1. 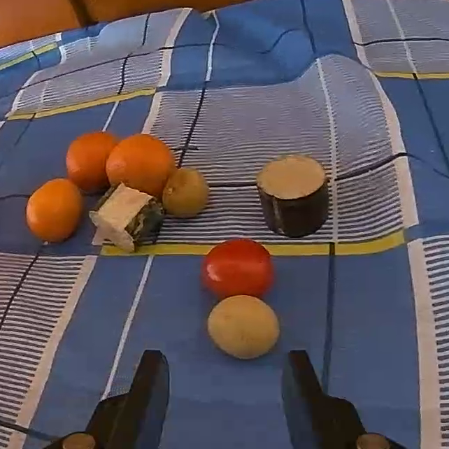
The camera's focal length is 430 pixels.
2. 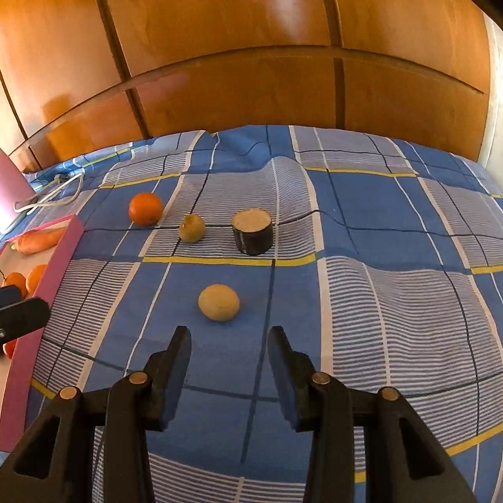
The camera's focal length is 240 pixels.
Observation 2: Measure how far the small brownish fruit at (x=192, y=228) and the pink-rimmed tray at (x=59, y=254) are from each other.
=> roughly 6.6 in
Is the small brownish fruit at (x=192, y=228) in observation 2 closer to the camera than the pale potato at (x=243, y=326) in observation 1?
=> no
